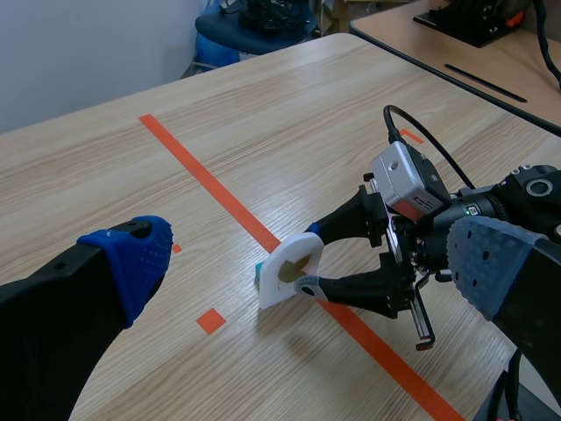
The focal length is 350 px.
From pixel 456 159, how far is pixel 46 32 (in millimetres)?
1169

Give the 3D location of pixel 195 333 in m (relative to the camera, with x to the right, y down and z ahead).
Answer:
(-0.078, 0.104, 0.306)

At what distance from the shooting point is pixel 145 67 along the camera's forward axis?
1421mm

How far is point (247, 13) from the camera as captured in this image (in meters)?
1.456

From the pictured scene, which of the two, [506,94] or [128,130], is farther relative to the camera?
[506,94]

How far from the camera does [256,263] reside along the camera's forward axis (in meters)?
0.361

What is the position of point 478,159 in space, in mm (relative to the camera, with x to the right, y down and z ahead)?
(297, -88, 521)

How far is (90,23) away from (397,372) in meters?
1.349

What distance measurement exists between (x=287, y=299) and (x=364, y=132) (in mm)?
315

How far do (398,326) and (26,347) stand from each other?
1.051 ft

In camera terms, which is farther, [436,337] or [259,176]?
[259,176]

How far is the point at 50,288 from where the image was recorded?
0.226 feet

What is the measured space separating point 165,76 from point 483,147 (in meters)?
1.429

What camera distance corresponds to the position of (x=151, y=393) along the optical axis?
0.888 feet

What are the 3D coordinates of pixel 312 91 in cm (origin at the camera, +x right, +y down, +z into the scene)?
(5.0, -21.7, 59.5)

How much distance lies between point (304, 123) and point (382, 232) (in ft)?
0.994

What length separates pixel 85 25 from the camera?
1107 millimetres

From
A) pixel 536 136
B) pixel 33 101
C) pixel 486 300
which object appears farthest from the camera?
pixel 33 101

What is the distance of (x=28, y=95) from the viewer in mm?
1035

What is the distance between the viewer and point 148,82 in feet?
4.836

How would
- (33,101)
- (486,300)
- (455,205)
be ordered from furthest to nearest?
(33,101) > (455,205) > (486,300)

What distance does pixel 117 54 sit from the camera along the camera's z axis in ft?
4.172

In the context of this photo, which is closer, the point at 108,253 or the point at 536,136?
the point at 108,253
